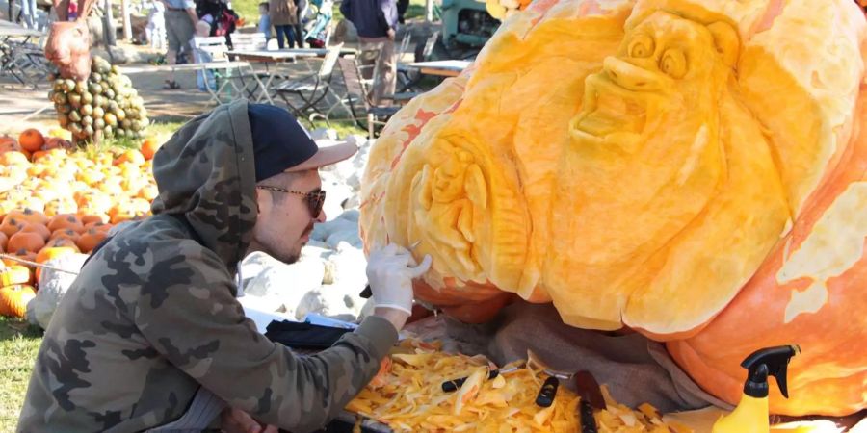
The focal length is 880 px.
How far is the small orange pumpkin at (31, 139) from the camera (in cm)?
782.0
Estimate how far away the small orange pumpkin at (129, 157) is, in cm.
728.1
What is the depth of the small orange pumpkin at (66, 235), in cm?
556.2
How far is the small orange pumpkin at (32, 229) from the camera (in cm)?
561.3
